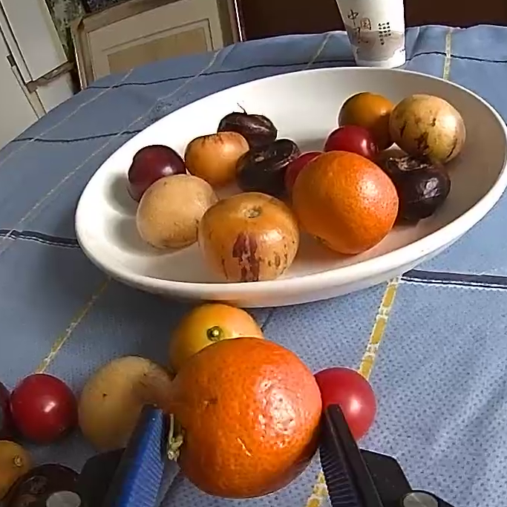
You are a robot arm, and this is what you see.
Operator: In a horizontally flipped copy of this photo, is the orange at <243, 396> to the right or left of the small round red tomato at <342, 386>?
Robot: right
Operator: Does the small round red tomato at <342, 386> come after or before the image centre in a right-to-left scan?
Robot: before
